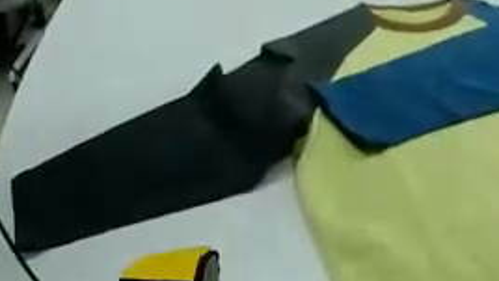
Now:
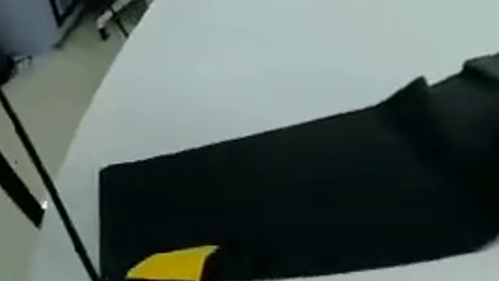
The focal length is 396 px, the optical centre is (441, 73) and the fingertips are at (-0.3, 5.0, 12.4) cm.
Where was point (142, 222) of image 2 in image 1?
[42, 210]
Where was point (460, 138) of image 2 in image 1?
[246, 107]
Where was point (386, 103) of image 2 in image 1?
[193, 90]
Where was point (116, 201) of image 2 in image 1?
[24, 203]
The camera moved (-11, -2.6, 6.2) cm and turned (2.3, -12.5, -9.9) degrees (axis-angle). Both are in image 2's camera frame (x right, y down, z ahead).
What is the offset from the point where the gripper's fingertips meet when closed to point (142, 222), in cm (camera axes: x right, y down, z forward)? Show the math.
Match in image 1: (42, 210)
Lens distortion: too large to triangulate
Estimated depth: about 16.9 cm
Right of the camera: about -17.3 cm
Down from the camera: about 8.6 cm
From the fingertips = (right, down, depth) - fingertips = (-17.3, 8.6, 16.9) - (-0.3, 5.0, 12.4) = (-17.0, 3.6, 4.5) cm
Between the fingers? no
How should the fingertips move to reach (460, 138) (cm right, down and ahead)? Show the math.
Match in image 1: (246, 107)
Lens distortion: too large to triangulate
Estimated depth: about 26.5 cm
Right of the camera = (x - centre x) * depth / focal length = (460 - 441) * 26.5 / 396 = 1.3 cm
Down from the camera = (y - centre y) * depth / focal length = (138 - 73) * 26.5 / 396 = 4.3 cm
From the fingertips = (right, down, depth) - fingertips = (1.3, 4.3, 26.5) - (-0.3, 5.0, 12.4) = (1.6, -0.7, 14.1) cm
Between the fingers? no
